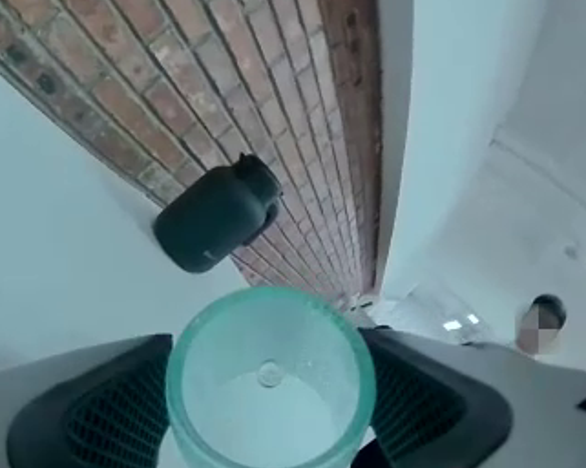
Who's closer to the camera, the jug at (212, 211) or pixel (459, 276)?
the jug at (212, 211)
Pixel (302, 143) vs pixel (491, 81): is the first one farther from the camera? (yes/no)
no
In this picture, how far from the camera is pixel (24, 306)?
13.1 centimetres
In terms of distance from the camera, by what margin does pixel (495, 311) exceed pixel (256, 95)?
226.0 centimetres
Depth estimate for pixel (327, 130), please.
76.9 centimetres
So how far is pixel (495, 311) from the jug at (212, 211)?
354.2 centimetres
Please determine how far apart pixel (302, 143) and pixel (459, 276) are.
310.0 centimetres
